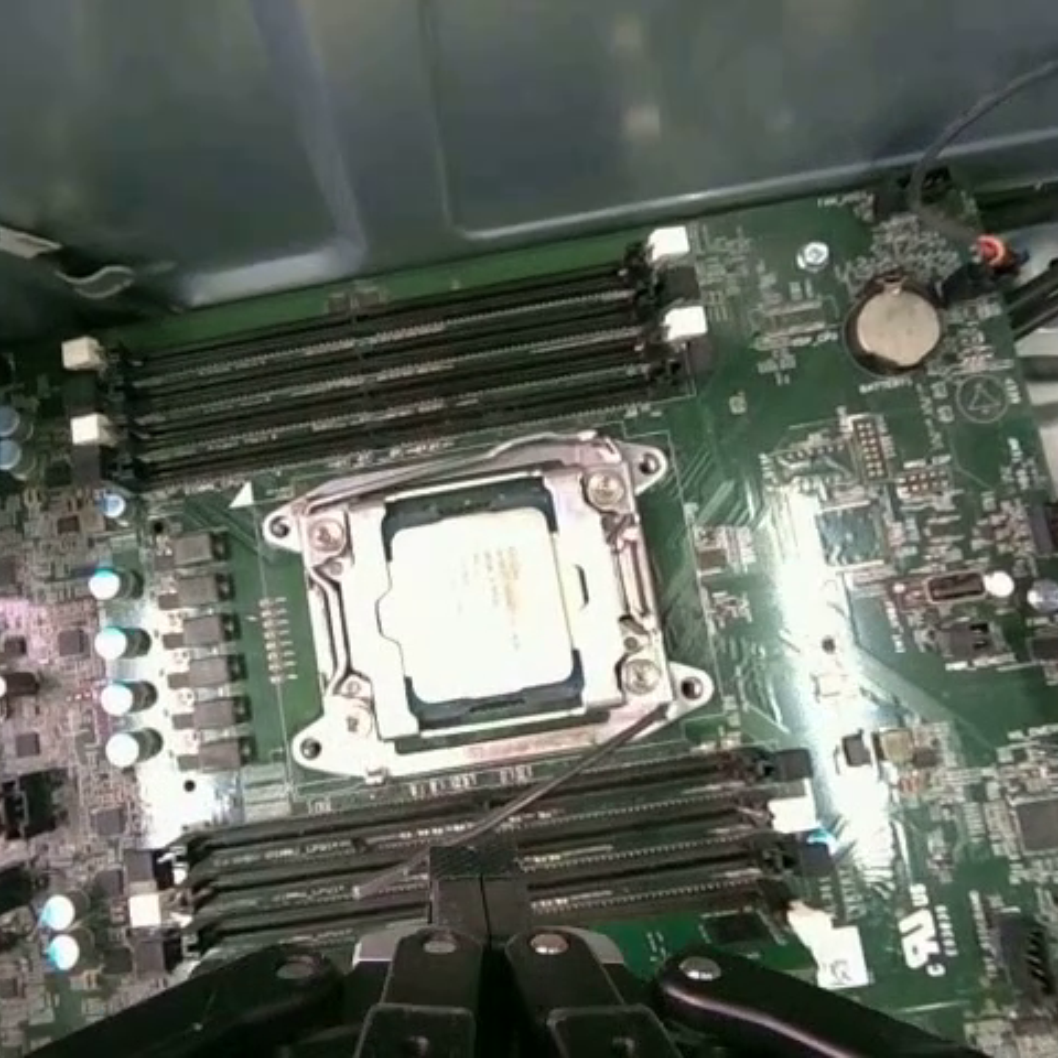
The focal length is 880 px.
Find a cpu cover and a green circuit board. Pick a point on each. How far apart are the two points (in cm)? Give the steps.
Cpu cover: at (640, 585), depth ≈ 21.1 cm
Green circuit board: at (871, 552), depth ≈ 21.3 cm
Gap in the image plane ≈ 5.8 cm
Depth gap = 21.3 − 21.1 = 0.2 cm
Straight-line distance = √(gap in the image plane² + depth gap²) = √(5.8² + 0.2²) = 5.8 cm
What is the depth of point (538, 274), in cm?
22.3
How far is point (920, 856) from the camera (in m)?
0.203
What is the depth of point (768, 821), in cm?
19.3
